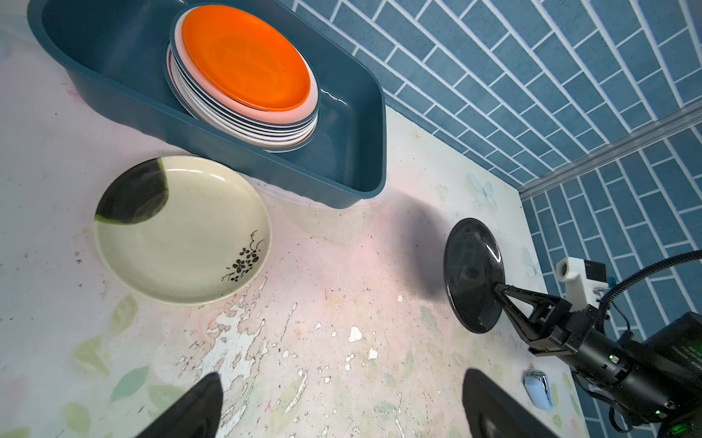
Which vertical line of a 3x3 composition grid lies closer to the black plate at (474, 269): left or right? -> right
If the camera wanted to lean toward the steeply orange round plate at (240, 52), which way would it lean, right or left? -> left
